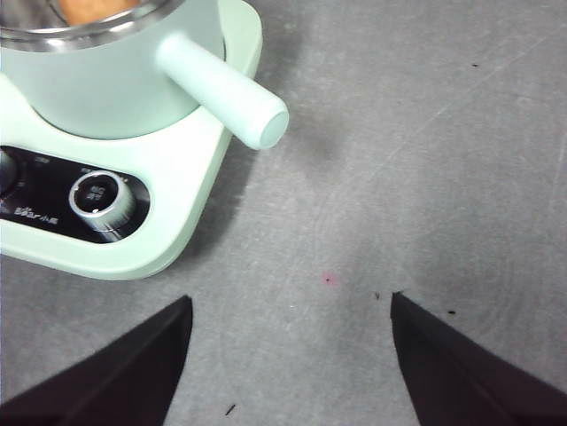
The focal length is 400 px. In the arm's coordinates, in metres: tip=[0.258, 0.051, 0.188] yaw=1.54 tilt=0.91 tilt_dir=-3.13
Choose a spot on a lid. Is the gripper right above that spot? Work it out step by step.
Lid: pixel (34, 21)
Where the gripper would land: (303, 385)
Error right in the image: about -0.183 m
Error up in the image: about 0.216 m
Image right, in the arm's axes = (cos(yaw), sin(yaw)) = (cos(1.54), sin(1.54)) = (0.031, 1.000)
Image up, in the arm's axes = (-sin(yaw), cos(yaw)) = (-1.000, 0.031)
Move = error right * image right + error up * image up = -0.183 * (0.031, 1.000) + 0.216 * (-1.000, 0.031) = (-0.222, -0.176) m
Target = tip + move = (0.258, 0.051) + (-0.222, -0.176) = (0.036, -0.125) m
Distance to move = sqrt((-0.222)^2 + (-0.176)^2) = 0.283 m
Lined up (within 0.02 m)? 0.283 >= 0.02, so no
